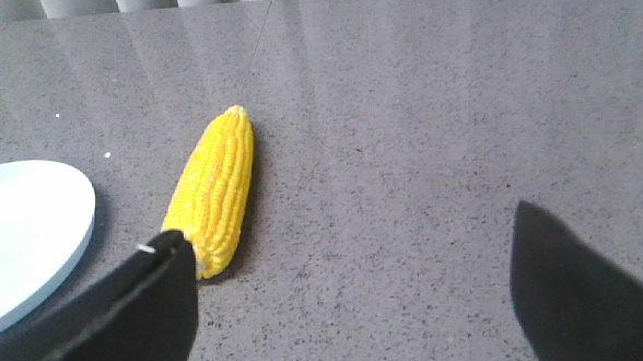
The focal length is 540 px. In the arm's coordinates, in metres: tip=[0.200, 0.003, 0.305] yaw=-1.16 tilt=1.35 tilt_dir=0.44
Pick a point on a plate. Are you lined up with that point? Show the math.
Plate: pixel (47, 197)
Where the gripper would land if it went straight down: below the picture
Offset right in the picture ≈ -0.276 m
Offset up in the picture ≈ 0.253 m
Picture right, in the arm's axes = (cos(yaw), sin(yaw)) = (cos(-1.16), sin(-1.16)) = (0.399, -0.917)
Picture up, in the arm's axes = (-sin(yaw), cos(yaw)) = (0.917, 0.399)
Move = offset right · picture right + offset up · picture up = -0.276 · (0.399, -0.917) + 0.253 · (0.917, 0.399) = (0.122, 0.354) m
Goal = tip + move = (0.200, 0.003) + (0.122, 0.354) = (0.322, 0.357) m
Length of the move = √(0.122² + 0.354²) = 0.374 m
Lined up (within 0.02 m)? 0.374 ≥ 0.02, so no
